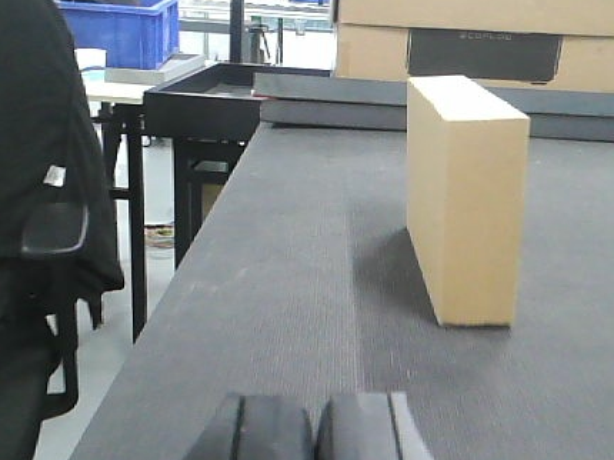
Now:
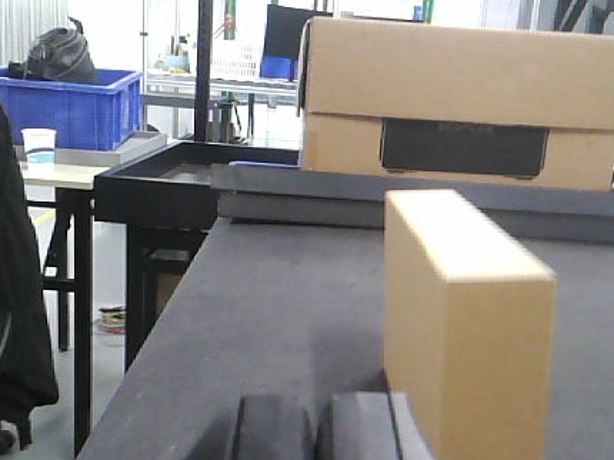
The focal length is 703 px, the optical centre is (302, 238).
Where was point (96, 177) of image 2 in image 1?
[145, 93]
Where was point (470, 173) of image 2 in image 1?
[489, 79]
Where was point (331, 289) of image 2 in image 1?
[362, 174]
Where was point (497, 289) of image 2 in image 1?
[486, 128]
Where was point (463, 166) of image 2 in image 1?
[482, 72]
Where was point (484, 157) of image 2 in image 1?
[503, 63]
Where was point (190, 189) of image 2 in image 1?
[231, 103]
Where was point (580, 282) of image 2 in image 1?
[582, 170]
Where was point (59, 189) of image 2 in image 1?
[111, 104]
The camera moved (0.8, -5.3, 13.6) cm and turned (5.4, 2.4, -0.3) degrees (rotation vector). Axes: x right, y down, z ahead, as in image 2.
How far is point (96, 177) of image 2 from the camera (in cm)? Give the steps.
Same point in image 1: (145, 93)
Lens distortion: small
Corrected for the turn = (145, 93) rotated by (-5.4, -2.4, 0.3) degrees = (117, 159)
Disparity in x = 117 - 96 = 21 px
Pixels from centre = 117 - 302 = -185 px
Depth = (focal length * move right - pixels from centre * move ahead) / disparity = (703 * 0.8 - (-185) * 13.6) / 21 = (562.4 - (-2516)) / 21 = 3078.4 / 21 = 146.6 cm
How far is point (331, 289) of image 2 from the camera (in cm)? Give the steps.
Same point in image 1: (362, 174)
Lens distortion: small
Corrected for the turn = (362, 174) rotated by (-5.4, -2.4, 0.3) degrees = (332, 241)
Disparity in y = 241 - 289 = -48 px
Pixels from centre = 241 - 238 = 3 px
Depth = (focal length * move down - pixels from centre * move ahead) / disparity = (703 * (-5.3) - 3 * 13.6) / (-48) = (-3725.9 - 40.8) / (-48) = -3766.7 / (-48) = 78.5 cm
